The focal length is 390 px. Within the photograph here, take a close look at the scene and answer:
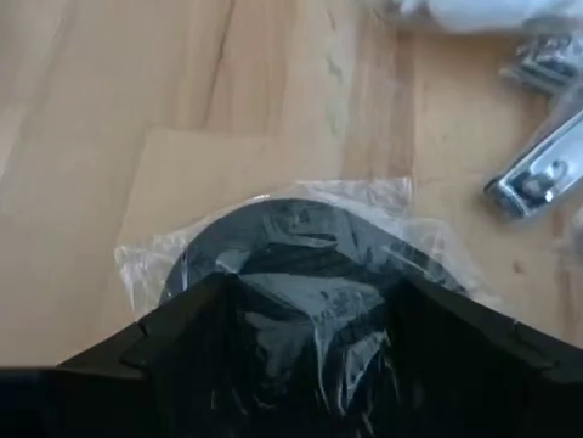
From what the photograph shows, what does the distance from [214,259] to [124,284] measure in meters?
0.031

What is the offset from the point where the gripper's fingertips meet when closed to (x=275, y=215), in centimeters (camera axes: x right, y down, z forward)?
(-1.0, -2.0, 0.3)

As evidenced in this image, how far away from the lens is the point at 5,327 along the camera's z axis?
11.0 cm

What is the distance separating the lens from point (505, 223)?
12.2 cm

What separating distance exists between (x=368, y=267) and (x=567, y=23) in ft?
0.332

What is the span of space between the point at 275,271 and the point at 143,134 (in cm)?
6.7

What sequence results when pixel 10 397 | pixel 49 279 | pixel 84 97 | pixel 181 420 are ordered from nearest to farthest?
pixel 10 397
pixel 181 420
pixel 49 279
pixel 84 97

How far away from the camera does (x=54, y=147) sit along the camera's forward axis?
0.129 m

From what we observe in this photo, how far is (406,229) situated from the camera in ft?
0.385

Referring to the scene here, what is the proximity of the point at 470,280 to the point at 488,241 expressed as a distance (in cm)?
1.4

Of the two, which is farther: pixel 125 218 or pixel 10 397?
pixel 125 218

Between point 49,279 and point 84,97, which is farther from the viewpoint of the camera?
point 84,97

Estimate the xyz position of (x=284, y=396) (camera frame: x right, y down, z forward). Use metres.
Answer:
(-0.002, 0.044, 0.097)

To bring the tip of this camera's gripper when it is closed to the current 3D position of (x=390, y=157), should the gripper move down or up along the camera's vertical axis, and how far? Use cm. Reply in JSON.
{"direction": "up", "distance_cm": 3.9}

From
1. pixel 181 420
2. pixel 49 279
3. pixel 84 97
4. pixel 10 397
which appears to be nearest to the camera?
pixel 10 397

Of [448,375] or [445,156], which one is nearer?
[448,375]

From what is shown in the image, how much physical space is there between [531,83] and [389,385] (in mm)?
109

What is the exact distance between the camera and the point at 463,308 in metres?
0.083

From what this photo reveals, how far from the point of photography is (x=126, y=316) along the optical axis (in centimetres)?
11.2

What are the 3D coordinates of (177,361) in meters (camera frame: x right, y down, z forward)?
(-0.020, 0.025, 0.067)

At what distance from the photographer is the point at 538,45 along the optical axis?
0.436 feet

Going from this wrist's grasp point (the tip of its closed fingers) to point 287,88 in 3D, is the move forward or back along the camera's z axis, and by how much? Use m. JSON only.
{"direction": "forward", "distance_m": 0.027}

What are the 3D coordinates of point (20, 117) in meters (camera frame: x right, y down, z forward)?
(-0.096, -0.036, 0.133)

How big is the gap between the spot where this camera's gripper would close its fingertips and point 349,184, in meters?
0.036

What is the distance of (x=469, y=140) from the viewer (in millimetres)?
130

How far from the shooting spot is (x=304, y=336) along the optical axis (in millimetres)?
99

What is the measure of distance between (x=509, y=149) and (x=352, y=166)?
0.051m
